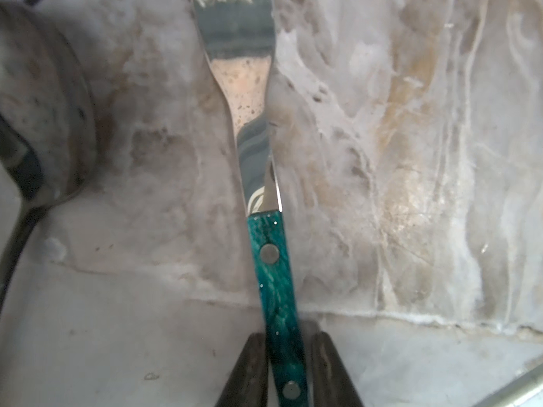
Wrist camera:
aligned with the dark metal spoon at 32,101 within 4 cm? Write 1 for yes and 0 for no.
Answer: 0
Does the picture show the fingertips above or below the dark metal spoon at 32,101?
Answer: Below.
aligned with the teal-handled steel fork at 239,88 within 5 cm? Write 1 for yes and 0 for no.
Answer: 0
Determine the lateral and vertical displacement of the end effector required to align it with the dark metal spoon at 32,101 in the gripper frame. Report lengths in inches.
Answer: 2.7 in to the left, 3.1 in up.
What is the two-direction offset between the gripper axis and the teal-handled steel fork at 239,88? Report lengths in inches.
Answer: 0.7 in to the left, 3.1 in up.
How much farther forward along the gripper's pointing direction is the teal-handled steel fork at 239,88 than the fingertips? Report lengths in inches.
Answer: 1.0 in.
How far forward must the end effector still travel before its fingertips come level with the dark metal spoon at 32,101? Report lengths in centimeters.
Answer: Roughly 1.0 cm.
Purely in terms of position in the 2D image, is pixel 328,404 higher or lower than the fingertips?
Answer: Lower.
